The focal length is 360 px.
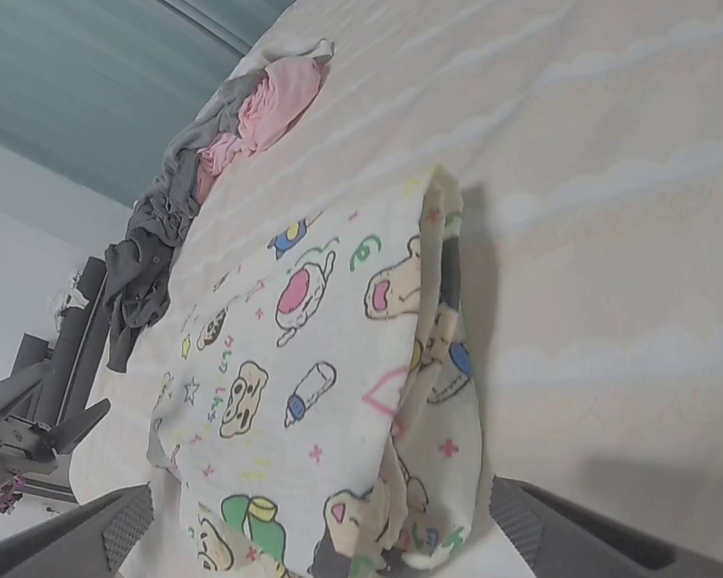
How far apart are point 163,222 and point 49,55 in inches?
63.66

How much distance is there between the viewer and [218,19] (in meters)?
1.206

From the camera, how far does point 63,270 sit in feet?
6.387

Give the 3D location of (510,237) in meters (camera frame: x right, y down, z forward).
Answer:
(0.073, -0.025, 0.173)

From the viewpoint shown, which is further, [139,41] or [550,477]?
[139,41]

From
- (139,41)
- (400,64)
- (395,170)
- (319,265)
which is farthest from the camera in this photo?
(139,41)

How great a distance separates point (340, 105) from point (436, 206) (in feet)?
0.876

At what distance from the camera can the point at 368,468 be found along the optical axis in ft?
0.382

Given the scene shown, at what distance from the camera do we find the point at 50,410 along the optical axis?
63.13 inches

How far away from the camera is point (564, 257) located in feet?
0.491

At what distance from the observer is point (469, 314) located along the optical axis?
17.2cm

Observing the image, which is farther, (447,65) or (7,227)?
(7,227)

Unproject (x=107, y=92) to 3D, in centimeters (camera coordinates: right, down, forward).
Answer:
(-125.3, -103.0, 144.5)

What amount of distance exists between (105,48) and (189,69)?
1.380 feet

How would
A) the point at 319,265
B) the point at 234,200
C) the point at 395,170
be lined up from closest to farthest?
the point at 319,265
the point at 395,170
the point at 234,200

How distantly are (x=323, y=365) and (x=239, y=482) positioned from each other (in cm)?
7.1

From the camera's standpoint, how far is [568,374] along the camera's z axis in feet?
0.425

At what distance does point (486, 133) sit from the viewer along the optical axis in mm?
208

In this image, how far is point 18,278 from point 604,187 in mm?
2781

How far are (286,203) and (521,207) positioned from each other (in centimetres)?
24.8

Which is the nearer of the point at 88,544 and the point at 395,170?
the point at 88,544

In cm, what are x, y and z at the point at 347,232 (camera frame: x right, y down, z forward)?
(-0.7, -3.0, 18.9)

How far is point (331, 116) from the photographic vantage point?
37.7cm
